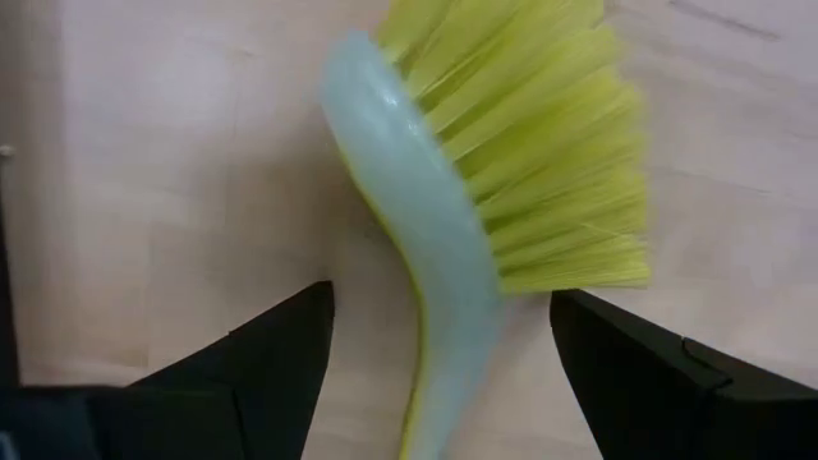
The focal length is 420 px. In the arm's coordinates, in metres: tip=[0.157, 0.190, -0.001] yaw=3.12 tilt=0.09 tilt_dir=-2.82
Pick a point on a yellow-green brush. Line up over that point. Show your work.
Yellow-green brush: at (513, 152)
Spot straight below the gripper: (450, 305)
Offset right in the picture ≈ 0.009 m
Offset up in the picture ≈ 0.042 m
Picture right, in the arm's axes = (cos(yaw), sin(yaw)) = (cos(3.12), sin(3.12)) = (-1.000, 0.022)
Picture up, in the arm's axes = (-sin(yaw), cos(yaw)) = (-0.022, -1.000)
Move = offset right * picture right + offset up * picture up = 0.009 * (-1.000, 0.022) + 0.042 * (-0.022, -1.000) = (-0.010, -0.042) m
Target = tip + move = (0.157, 0.190) + (-0.010, -0.042) = (0.147, 0.148) m
Distance to move = sqrt((-0.010)^2 + (-0.042)^2) = 0.043 m
Lined up before the move (within 0.02 m)? 0.043 >= 0.02, so no
